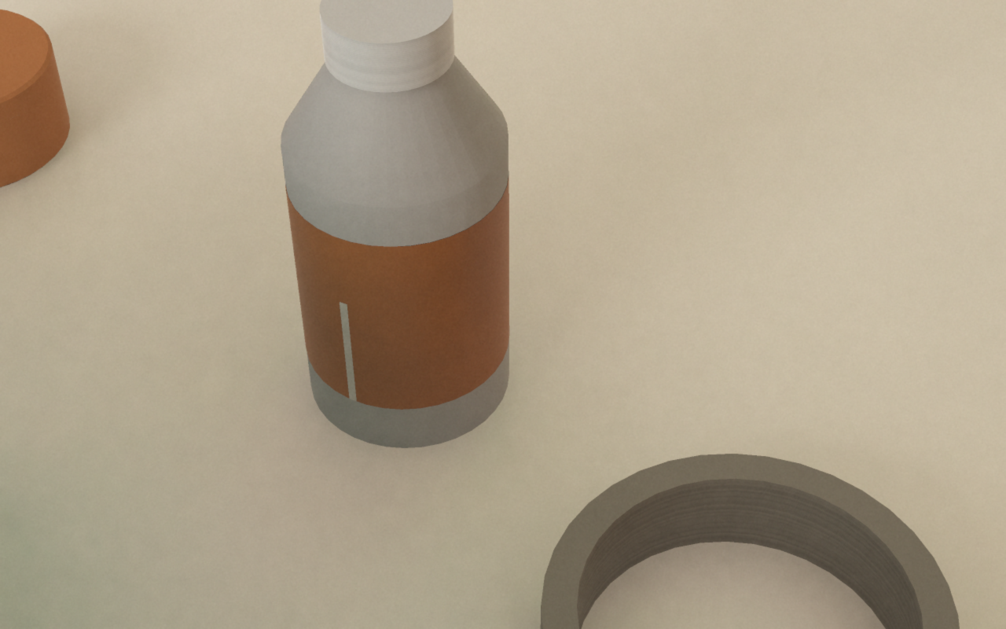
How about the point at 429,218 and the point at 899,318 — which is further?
the point at 899,318

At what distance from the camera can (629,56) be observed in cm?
54.9

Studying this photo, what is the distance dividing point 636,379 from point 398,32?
0.132 metres

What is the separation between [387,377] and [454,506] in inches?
1.47

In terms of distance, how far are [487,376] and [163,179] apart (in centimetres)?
14.6

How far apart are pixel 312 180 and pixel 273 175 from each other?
13.8 centimetres

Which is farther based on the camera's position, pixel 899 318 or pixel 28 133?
pixel 28 133

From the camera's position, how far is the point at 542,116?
0.524m

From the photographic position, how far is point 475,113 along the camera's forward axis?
0.371 m

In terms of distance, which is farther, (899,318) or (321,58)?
(321,58)

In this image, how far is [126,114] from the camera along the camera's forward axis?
52.6cm

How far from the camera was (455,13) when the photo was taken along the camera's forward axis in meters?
0.569

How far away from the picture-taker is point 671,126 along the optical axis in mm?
520

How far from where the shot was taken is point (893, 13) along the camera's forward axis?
0.567 metres

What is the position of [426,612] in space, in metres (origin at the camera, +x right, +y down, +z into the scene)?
(-0.018, 0.071, 0.381)

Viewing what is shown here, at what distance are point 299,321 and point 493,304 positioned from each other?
7.7 centimetres

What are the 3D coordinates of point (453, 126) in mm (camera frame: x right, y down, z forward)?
(-11, -43, 365)

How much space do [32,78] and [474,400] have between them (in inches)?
7.11

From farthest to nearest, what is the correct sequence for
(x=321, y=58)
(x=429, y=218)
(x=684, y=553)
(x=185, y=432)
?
(x=321, y=58), (x=185, y=432), (x=684, y=553), (x=429, y=218)

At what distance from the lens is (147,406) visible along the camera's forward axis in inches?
16.96

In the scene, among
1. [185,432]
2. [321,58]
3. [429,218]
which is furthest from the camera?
[321,58]

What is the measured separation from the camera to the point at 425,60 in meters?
0.353

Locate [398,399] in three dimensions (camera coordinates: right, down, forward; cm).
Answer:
(-2.7, 2.2, 40.7)
